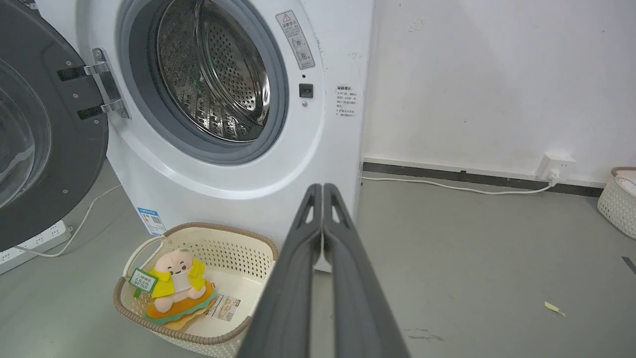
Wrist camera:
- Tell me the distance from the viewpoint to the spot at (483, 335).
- It's roughly 51.2 cm from the lens.
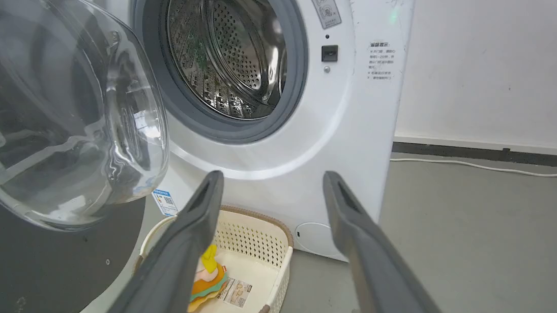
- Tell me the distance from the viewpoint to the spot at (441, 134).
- It's roughly 85.0 cm from the lens.
